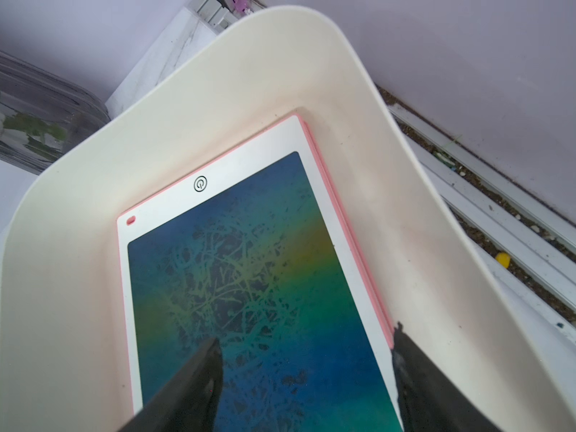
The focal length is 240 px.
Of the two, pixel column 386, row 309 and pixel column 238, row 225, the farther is pixel column 238, row 225.
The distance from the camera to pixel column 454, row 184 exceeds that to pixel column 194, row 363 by 4.2 in.
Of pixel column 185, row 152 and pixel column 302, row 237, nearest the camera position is pixel column 302, row 237.
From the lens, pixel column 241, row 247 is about 6.9 in away.
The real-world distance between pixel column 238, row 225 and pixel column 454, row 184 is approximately 6.8 in.
